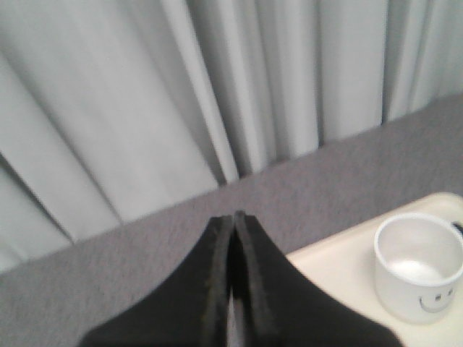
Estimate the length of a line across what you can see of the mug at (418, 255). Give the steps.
Actual size ≈ 12.3 cm
Edge pixels: (418, 213), (418, 322)
Size in the image = 322 - 213 = 109 px
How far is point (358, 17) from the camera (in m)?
0.579
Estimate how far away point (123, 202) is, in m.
0.649
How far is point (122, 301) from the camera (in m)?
0.529
